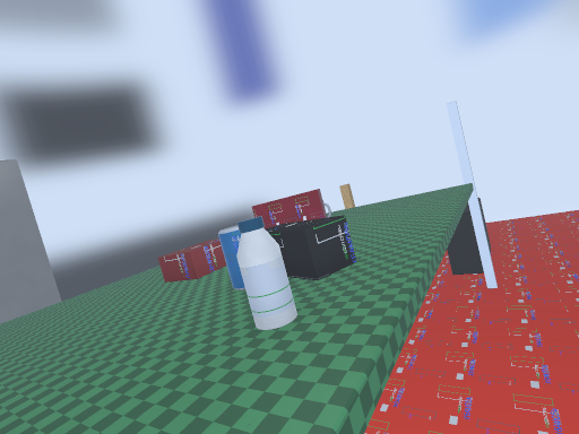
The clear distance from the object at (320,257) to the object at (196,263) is 19.7 cm.
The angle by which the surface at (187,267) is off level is 90 degrees.
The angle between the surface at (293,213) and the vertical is 0 degrees.
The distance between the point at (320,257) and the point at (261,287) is 16.8 cm.
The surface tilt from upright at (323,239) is 0 degrees.
